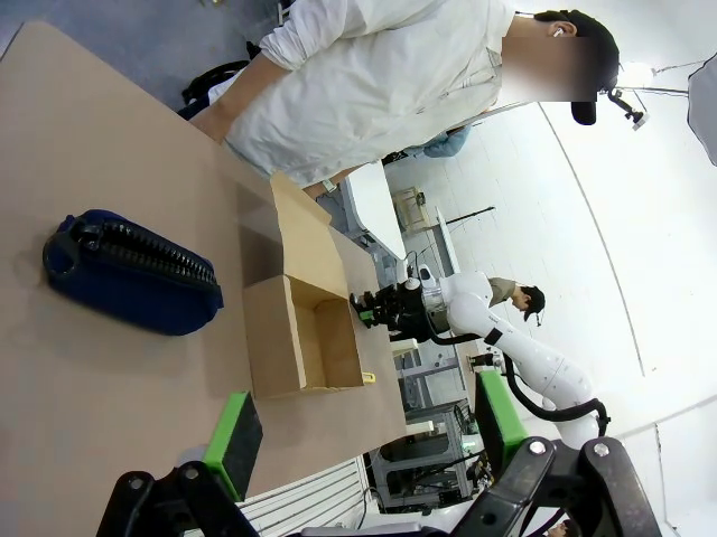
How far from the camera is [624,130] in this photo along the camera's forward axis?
12.495 ft

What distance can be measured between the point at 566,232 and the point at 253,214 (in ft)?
13.28

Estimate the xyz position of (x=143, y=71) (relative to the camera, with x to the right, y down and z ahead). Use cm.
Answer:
(-104.2, -98.8, 159.6)

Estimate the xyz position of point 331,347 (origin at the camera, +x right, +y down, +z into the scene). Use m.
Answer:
(-0.058, 0.151, 0.828)

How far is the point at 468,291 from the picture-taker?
1022mm

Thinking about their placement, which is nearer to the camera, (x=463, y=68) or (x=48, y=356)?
(x=48, y=356)

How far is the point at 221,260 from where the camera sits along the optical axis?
0.62m

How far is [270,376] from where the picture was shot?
0.59 m

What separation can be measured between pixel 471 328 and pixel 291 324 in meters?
0.57

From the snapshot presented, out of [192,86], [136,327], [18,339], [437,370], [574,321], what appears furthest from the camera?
[574,321]

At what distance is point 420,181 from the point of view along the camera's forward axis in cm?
484.6

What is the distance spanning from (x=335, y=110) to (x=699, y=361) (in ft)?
14.23

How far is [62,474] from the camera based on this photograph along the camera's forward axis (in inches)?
10.63

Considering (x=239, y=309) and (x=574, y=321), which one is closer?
(x=239, y=309)

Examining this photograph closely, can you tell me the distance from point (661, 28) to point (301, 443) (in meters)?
5.91

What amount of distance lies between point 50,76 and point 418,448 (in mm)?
2793

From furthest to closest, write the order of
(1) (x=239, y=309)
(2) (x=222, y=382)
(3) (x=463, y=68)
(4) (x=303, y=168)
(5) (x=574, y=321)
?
(5) (x=574, y=321) → (4) (x=303, y=168) → (3) (x=463, y=68) → (1) (x=239, y=309) → (2) (x=222, y=382)

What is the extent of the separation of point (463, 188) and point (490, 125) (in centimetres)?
91.3

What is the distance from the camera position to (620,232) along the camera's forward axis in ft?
12.08

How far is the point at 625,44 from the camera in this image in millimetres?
3607

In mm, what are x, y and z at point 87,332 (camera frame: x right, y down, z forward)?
(-285, 61, 358)

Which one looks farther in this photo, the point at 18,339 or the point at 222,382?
the point at 222,382

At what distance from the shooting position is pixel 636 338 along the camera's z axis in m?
3.39
